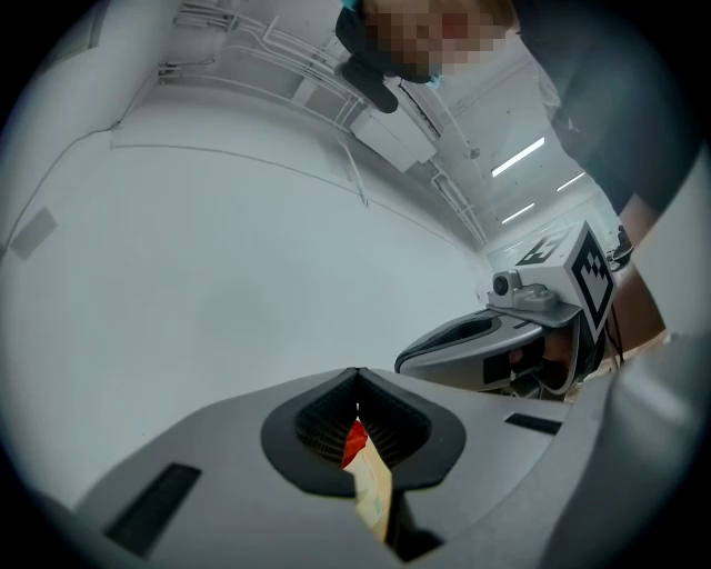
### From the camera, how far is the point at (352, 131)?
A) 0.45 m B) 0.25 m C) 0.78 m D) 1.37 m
D

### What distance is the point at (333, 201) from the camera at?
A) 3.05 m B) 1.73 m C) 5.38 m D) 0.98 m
D

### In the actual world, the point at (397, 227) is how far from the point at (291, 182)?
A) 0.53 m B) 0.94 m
B

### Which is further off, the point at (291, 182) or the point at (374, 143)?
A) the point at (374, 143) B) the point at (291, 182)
A

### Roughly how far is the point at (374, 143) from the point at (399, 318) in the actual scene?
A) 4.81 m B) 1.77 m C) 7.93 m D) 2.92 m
B

